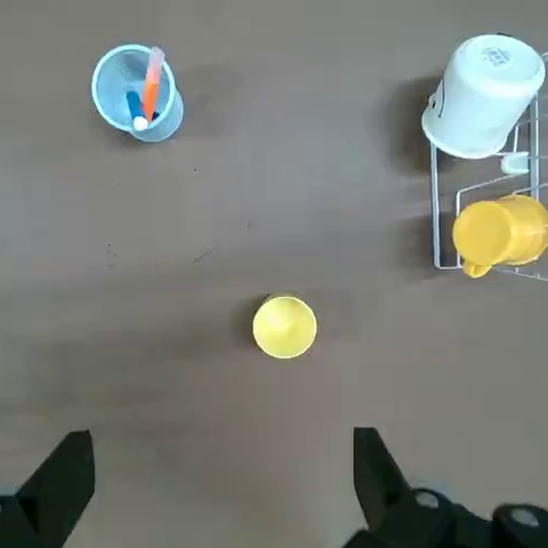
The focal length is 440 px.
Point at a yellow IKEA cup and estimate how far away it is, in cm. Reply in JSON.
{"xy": [505, 231], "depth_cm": 43.0}
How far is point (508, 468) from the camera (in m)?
0.643
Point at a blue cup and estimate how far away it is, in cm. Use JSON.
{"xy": [119, 74], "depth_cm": 50.4}
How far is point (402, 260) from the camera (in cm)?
59.6
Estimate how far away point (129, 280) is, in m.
0.607
